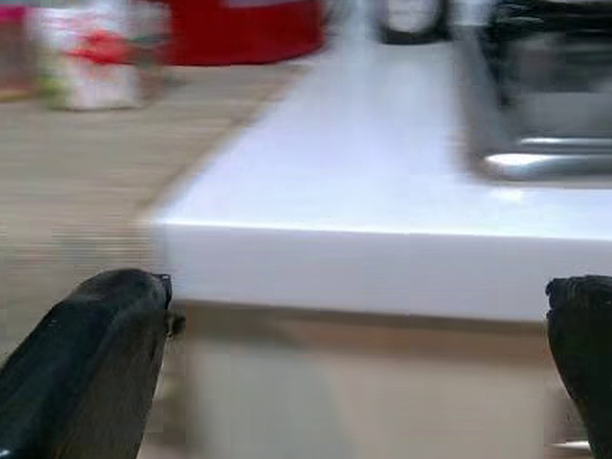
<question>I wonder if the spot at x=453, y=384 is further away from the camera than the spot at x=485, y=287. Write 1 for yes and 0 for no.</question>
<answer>1</answer>
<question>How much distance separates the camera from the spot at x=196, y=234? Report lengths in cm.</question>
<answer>about 22.3 cm</answer>
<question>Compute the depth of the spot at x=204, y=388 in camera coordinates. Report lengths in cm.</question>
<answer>about 27.3 cm</answer>
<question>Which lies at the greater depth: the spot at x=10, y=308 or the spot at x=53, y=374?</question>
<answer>the spot at x=10, y=308</answer>
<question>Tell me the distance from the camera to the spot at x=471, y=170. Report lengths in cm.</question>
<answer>about 24.8 cm</answer>
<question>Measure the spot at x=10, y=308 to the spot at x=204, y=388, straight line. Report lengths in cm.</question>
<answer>about 9.3 cm</answer>
